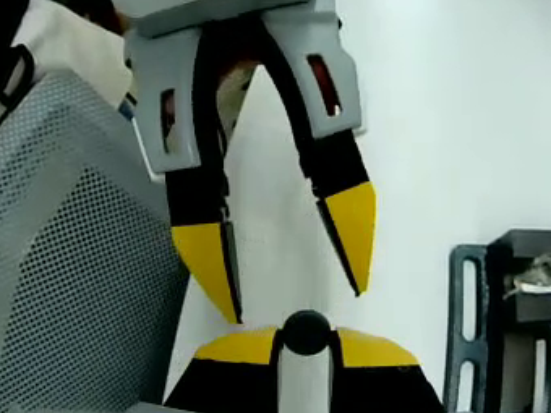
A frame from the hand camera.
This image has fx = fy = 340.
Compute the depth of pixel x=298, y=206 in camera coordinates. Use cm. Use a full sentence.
Measured from the camera, pixel x=298, y=206 is 26.0 cm away.
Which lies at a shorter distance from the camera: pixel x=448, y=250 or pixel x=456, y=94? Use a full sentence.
Comparing pixel x=448, y=250 and pixel x=456, y=94, the smaller distance from the camera belongs to pixel x=448, y=250.
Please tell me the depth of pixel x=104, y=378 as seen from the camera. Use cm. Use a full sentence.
From the viewpoint of this photo, pixel x=104, y=378 is 21.7 cm away.
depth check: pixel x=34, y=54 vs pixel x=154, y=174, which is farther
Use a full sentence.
Depth comparison of pixel x=34, y=54 and pixel x=154, y=174: the farther is pixel x=34, y=54.
